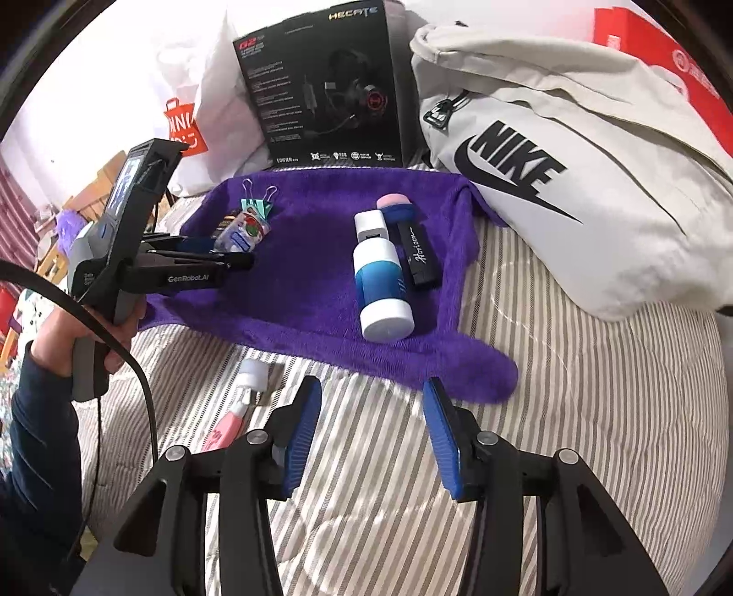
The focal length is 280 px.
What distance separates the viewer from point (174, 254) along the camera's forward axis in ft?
0.589

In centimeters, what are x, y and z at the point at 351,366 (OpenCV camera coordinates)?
(-1.4, 3.8, 19.2)

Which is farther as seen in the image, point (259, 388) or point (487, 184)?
point (487, 184)

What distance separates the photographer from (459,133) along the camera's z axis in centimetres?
23.2

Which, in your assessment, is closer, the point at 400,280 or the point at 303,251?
the point at 400,280

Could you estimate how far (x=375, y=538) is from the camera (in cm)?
13.5

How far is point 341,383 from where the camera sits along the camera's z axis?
0.199m

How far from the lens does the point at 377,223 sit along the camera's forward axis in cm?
24.1

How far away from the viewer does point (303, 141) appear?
344mm

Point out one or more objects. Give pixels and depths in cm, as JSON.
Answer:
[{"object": "striped bedding", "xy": [572, 412], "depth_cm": 15.7}]

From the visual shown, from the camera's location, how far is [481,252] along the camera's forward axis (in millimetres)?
247

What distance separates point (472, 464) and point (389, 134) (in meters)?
0.355

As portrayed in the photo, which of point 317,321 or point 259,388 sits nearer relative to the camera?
point 259,388

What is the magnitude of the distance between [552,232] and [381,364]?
167 mm

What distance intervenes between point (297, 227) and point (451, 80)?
0.770ft

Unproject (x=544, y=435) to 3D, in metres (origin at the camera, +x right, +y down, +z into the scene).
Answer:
(0.118, 0.085, 0.154)

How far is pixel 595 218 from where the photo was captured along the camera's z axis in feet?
0.462

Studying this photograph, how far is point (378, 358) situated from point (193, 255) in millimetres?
166
